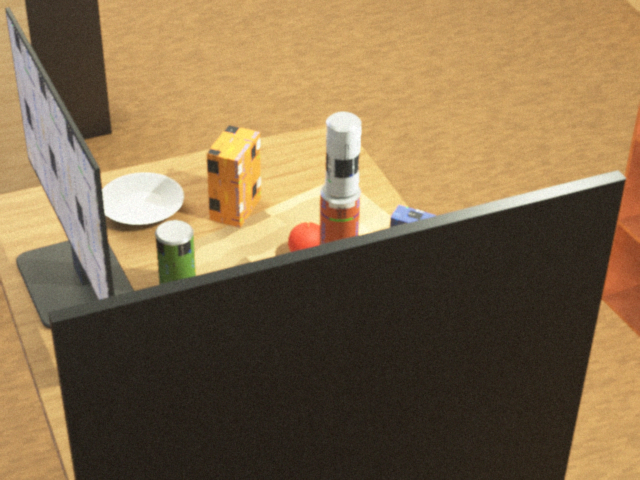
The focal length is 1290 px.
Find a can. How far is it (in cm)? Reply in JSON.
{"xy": [342, 154], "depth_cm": 200.1}
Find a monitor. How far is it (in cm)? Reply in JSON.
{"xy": [66, 193], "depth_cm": 212.2}
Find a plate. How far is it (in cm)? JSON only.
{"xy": [142, 198], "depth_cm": 248.5}
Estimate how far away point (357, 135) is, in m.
1.992
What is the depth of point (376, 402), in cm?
183.6
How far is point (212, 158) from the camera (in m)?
2.346
